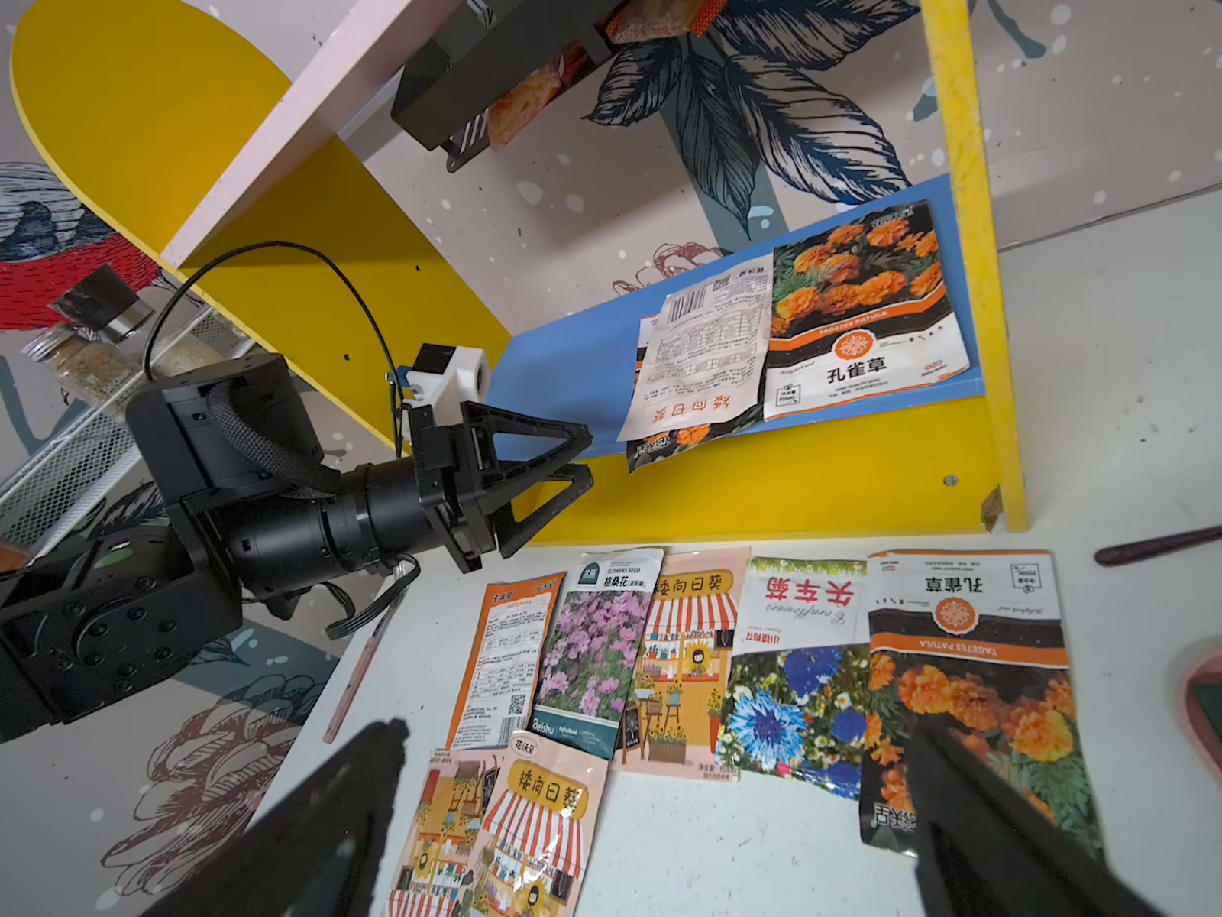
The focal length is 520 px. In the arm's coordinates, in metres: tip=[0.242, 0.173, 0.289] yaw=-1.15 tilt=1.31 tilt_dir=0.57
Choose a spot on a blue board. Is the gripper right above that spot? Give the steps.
Blue board: at (565, 371)
Spot straight below the gripper: below the picture
Error right in the picture ≈ -0.171 m
Error up in the picture ≈ 0.393 m
Picture right, in the arm's axes = (cos(yaw), sin(yaw)) = (cos(-1.15), sin(-1.15)) = (0.408, -0.913)
Picture up, in the arm's axes = (-sin(yaw), cos(yaw)) = (0.913, 0.408)
Move = error right × picture right + error up × picture up = -0.171 × (0.408, -0.913) + 0.393 × (0.913, 0.408) = (0.289, 0.316) m
Target = tip + move = (0.242, 0.173) + (0.289, 0.316) = (0.531, 0.489) m
Length of the move = √(0.289² + 0.316²) = 0.428 m
Lined up (within 0.02 m)? 0.428 ≥ 0.02, so no
